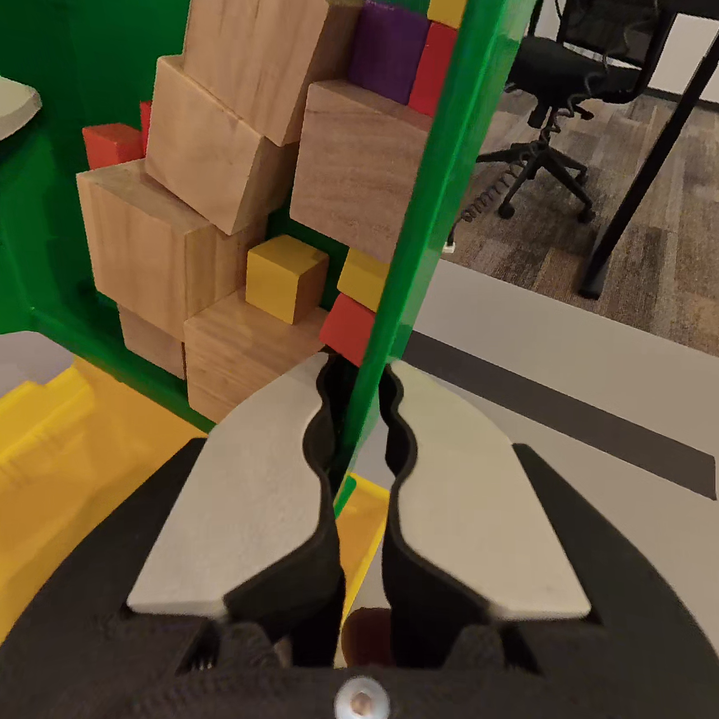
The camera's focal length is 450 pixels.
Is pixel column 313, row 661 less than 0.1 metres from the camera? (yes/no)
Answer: no
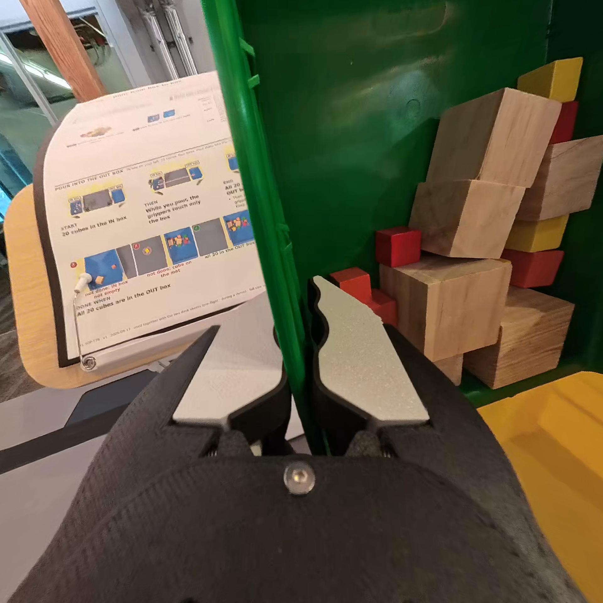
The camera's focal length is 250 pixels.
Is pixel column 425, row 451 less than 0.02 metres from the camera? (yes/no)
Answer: no
